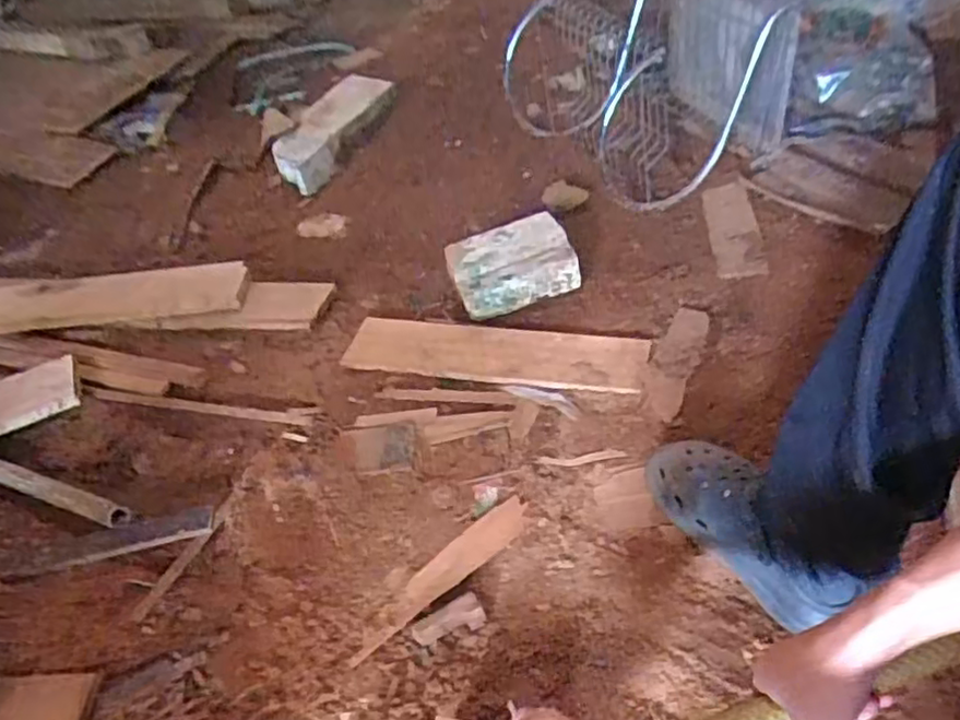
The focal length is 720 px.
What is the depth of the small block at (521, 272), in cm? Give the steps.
Opposite edges: (454, 288), (573, 245)
True span ~ 18.1 cm
Span in pixels = sqrt((573 - 454)**2 + (288 - 245)**2) = 127 px
Distance = focal length * true span / span in pixels = 720 * 18.1 / 127 = 102.6 cm
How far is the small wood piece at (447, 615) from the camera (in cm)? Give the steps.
Opposite edges: (412, 640), (480, 602)
True span ~ 7.7 cm
Span in pixels = sqrt((480 - 412)**2 + (640 - 602)**2) = 78 px
Distance = focal length * true span / span in pixels = 720 * 7.7 / 78 = 71.1 cm
